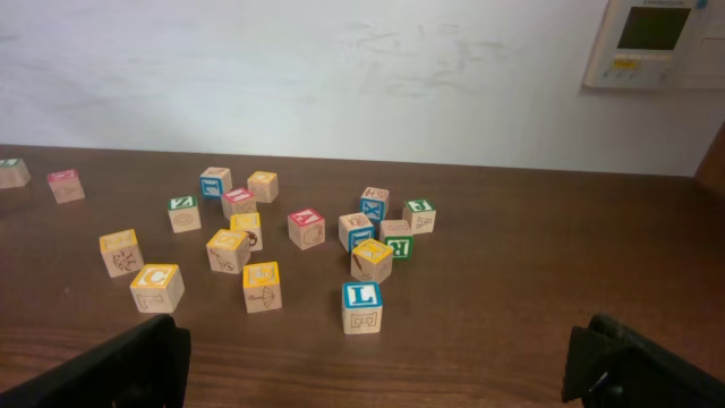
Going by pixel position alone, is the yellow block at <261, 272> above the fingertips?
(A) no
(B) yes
(B) yes
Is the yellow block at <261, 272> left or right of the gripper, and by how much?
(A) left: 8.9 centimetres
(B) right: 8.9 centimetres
(A) left: 8.9 centimetres
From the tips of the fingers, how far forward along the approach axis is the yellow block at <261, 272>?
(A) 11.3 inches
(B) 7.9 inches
(B) 7.9 inches
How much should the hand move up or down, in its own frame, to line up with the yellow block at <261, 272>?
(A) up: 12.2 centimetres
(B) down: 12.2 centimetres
(B) down: 12.2 centimetres
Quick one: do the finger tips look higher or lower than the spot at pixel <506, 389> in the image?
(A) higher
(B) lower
(A) higher
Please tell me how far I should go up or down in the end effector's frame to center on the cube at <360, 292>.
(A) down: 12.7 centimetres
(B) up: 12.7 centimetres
(A) down: 12.7 centimetres
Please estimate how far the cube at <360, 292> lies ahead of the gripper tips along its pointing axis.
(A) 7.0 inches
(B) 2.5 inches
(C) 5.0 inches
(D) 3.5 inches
(A) 7.0 inches
